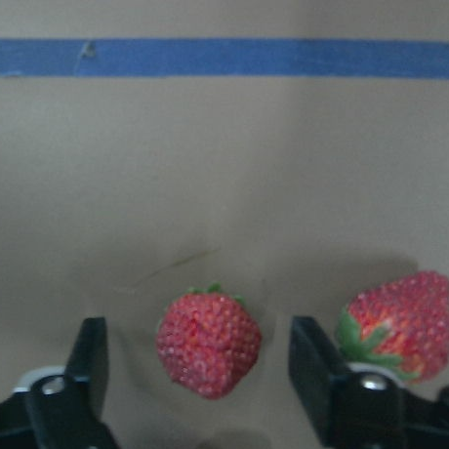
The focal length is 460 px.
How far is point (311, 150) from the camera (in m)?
0.13
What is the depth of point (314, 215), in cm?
14.0
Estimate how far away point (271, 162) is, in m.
0.14
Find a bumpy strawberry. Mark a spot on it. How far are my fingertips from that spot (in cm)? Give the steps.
Where the fingertips would meet: at (198, 343), depth: about 15.9 cm
Bumpy strawberry: at (395, 326), depth: about 12.5 cm
Ahead = object depth - fingertip depth = 12.5 - 15.9 = -3.4 cm
Right of the fingertips: about 5.1 cm
Down from the fingertips: about -1.3 cm
Straight-line distance = sqrt(ahead^2 + right^2 + down^2) = sqrt((-3.4)^2 + 5.1^2 + (-1.3)^2) = 6.3 cm
